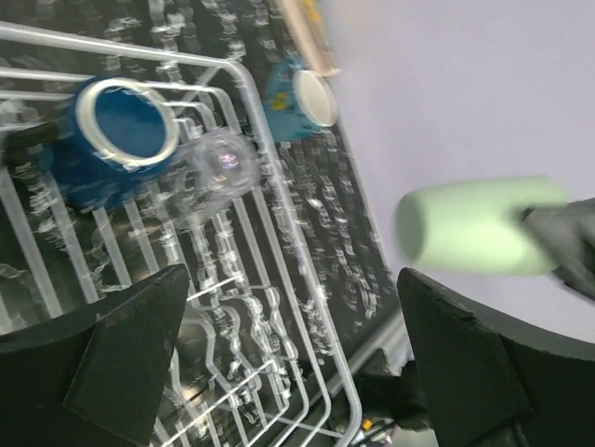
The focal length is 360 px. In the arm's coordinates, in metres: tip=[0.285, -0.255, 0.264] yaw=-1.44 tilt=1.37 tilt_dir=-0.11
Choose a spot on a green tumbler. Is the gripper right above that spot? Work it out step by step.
Green tumbler: at (459, 225)
Where the gripper would land: (70, 324)
Offset right in the picture ≈ 0.137 m
Offset up in the picture ≈ 0.057 m
Picture right, in the arm's axes = (cos(yaw), sin(yaw)) = (cos(-1.44), sin(-1.44)) = (0.130, -0.991)
Picture up, in the arm's axes = (-sin(yaw), cos(yaw)) = (0.991, 0.130)
Move = offset right * picture right + offset up * picture up = 0.137 * (0.130, -0.991) + 0.057 * (0.991, 0.130) = (0.074, -0.128) m
Target = tip + move = (0.285, -0.255) + (0.074, -0.128) = (0.359, -0.383) m
Length of the move = sqrt(0.074^2 + (-0.128)^2) = 0.148 m
Lined up (within 0.02 m)? 0.148 >= 0.02, so no
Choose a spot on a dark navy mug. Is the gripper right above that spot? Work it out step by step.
Dark navy mug: at (118, 142)
Where the gripper would land: (70, 324)
Offset right in the picture ≈ -0.029 m (measured in the arm's xy plane; from this camera angle, the point appears right of the landing spot)
Offset up in the picture ≈ 0.119 m
Picture right, in the arm's axes = (cos(yaw), sin(yaw)) = (cos(-1.44), sin(-1.44)) = (0.130, -0.991)
Picture up, in the arm's axes = (-sin(yaw), cos(yaw)) = (0.991, 0.130)
Move = offset right * picture right + offset up * picture up = -0.029 * (0.130, -0.991) + 0.119 * (0.991, 0.130) = (0.114, 0.044) m
Target = tip + move = (0.285, -0.255) + (0.114, 0.044) = (0.399, -0.211) m
Length of the move = sqrt(0.114^2 + 0.044^2) = 0.122 m
Lined up (within 0.02 m)? 0.122 >= 0.02, so no
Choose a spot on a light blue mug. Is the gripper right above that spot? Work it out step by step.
Light blue mug: at (298, 104)
Where the gripper would land: (70, 324)
Offset right in the picture ≈ 0.171 m
Offset up in the picture ≈ 0.285 m
Picture right, in the arm's axes = (cos(yaw), sin(yaw)) = (cos(-1.44), sin(-1.44)) = (0.130, -0.991)
Picture up, in the arm's axes = (-sin(yaw), cos(yaw)) = (0.991, 0.130)
Move = offset right * picture right + offset up * picture up = 0.171 * (0.130, -0.991) + 0.285 * (0.991, 0.130) = (0.305, -0.132) m
Target = tip + move = (0.285, -0.255) + (0.305, -0.132) = (0.590, -0.387) m
Length of the move = sqrt(0.305^2 + (-0.132)^2) = 0.332 m
Lined up (within 0.02 m)? 0.332 >= 0.02, so no
